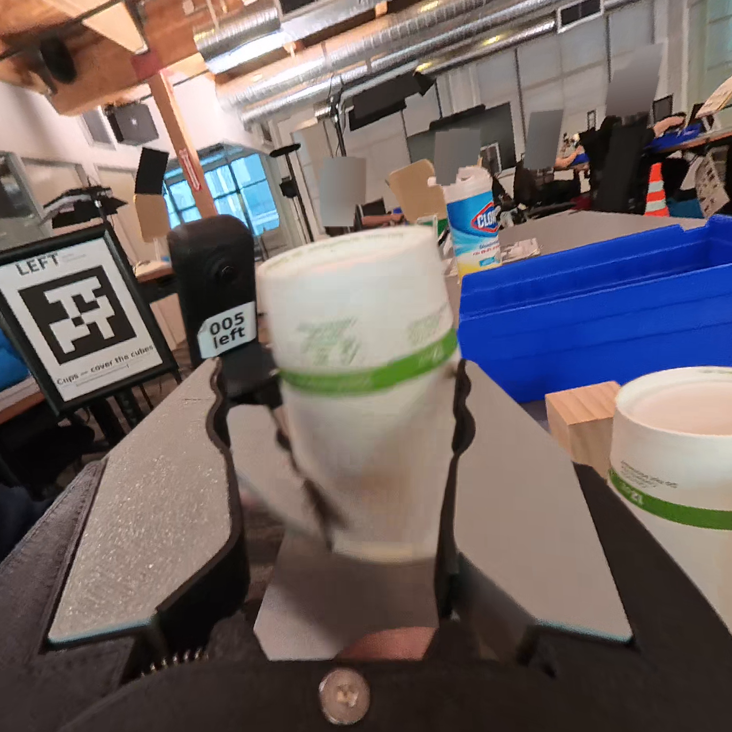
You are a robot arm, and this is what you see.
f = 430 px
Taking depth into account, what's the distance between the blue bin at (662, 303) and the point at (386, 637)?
34.4 centimetres.

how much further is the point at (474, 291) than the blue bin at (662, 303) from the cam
21.5 centimetres.

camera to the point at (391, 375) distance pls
13.9 centimetres.

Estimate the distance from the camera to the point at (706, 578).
18.0 centimetres.

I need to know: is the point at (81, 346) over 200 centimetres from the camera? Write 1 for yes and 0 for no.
0

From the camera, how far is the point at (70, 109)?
468.3 centimetres.

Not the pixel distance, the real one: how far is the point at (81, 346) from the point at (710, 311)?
96.4 centimetres.

